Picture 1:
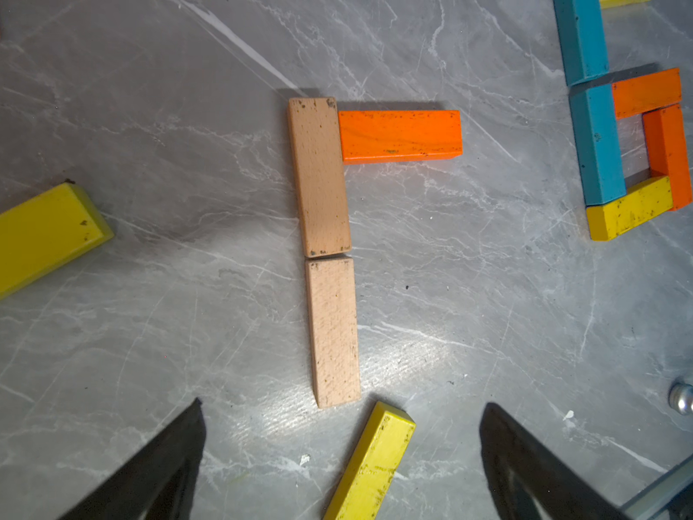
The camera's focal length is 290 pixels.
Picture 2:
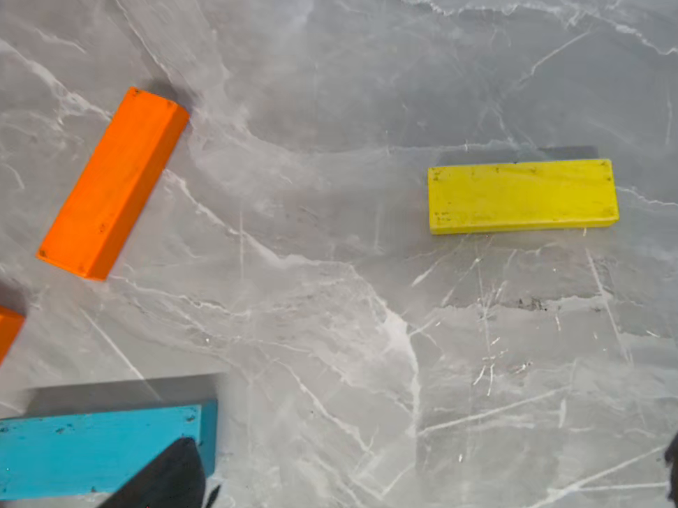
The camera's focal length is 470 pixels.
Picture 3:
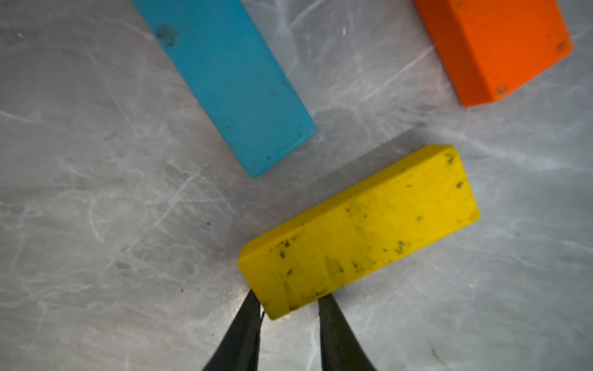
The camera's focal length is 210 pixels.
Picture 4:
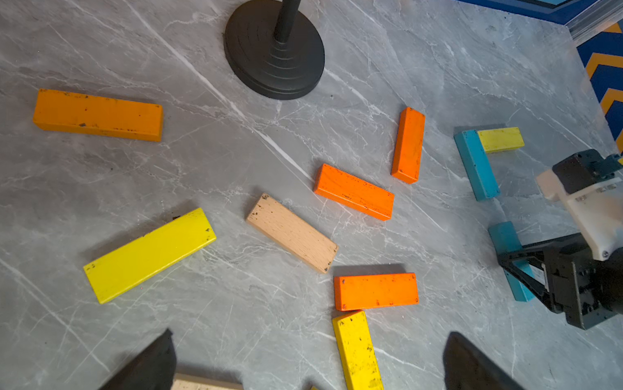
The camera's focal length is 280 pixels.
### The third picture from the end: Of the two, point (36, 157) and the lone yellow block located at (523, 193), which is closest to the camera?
lone yellow block located at (523, 193)

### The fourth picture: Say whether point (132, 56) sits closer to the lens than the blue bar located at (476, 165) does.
Yes

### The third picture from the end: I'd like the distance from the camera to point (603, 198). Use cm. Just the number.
20

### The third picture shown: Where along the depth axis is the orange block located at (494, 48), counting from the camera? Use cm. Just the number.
7

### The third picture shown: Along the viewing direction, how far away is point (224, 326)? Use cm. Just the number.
10

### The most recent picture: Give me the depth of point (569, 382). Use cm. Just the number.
35

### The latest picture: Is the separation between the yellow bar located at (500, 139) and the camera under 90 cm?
Yes

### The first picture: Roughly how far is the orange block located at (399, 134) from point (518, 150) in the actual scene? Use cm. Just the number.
11

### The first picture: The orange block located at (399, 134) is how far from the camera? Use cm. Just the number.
19

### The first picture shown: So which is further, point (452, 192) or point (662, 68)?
point (662, 68)

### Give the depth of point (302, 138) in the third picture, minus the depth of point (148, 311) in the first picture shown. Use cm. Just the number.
-9

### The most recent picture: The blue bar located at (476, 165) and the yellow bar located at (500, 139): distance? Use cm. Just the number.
7

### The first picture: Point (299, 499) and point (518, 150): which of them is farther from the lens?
point (518, 150)

